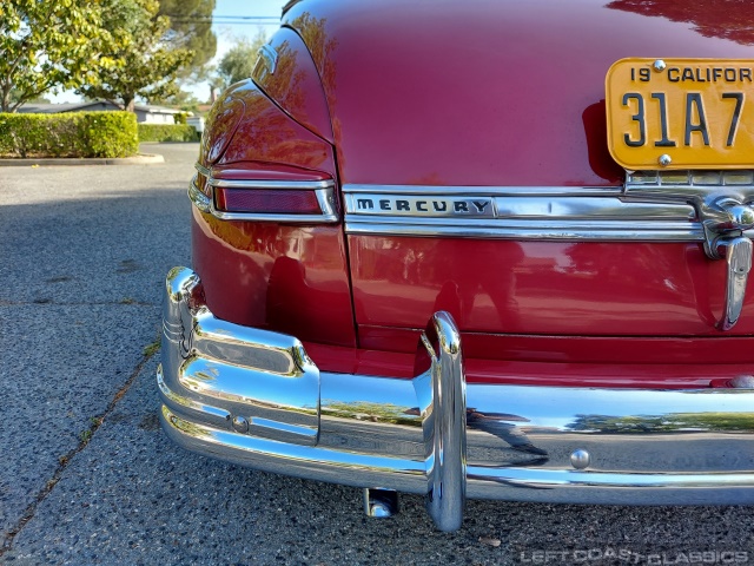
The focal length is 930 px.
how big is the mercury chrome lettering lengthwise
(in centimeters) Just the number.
21
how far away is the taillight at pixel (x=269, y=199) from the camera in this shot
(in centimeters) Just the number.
138
